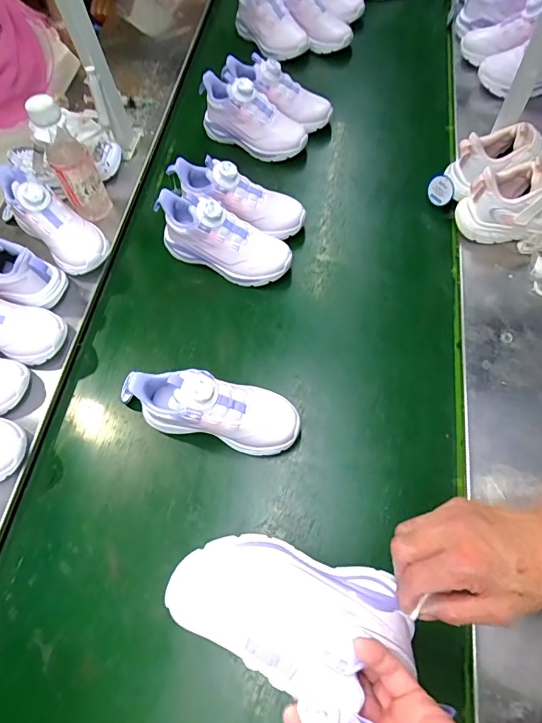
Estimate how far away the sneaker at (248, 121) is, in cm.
82.2
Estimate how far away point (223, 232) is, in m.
0.651
